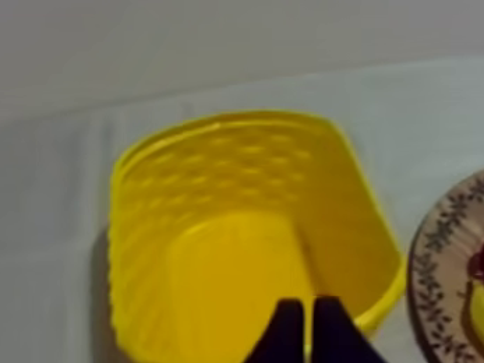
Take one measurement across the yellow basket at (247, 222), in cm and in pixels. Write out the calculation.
Physical span ≈ 19.8 cm
Edges: (110, 294), (369, 191)
Span in the image = sqrt((369 - 110)^2 + (294 - 191)^2) = 279 px
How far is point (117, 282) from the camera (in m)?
0.339
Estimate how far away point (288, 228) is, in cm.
51.2
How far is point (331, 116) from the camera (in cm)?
62.9
